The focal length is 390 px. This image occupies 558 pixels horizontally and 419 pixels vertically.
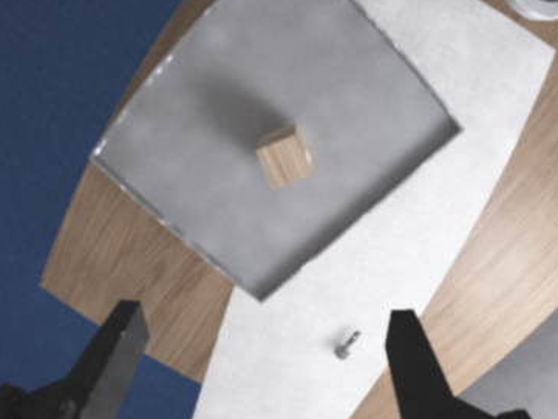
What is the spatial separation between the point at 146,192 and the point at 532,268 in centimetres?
45.1

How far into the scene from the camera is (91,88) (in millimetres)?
1155

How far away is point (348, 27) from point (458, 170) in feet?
0.58

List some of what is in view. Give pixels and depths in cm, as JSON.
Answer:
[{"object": "tray", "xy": [263, 87], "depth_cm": 33.1}, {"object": "bolt", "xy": [347, 347], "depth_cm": 43.1}, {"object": "block", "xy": [285, 156], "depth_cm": 30.5}]

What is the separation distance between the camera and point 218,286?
419mm

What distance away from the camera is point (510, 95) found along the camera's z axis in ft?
1.06

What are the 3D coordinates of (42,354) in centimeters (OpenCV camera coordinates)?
(-124.2, 73.1, 165.9)

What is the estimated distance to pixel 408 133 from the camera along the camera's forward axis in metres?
0.34

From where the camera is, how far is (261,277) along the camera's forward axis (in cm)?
40.8

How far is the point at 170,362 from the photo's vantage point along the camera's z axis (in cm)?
47.1

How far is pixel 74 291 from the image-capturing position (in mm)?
432

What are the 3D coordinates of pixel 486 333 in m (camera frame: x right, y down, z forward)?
(0.270, 0.161, 0.438)

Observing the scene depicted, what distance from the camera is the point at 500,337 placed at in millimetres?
442
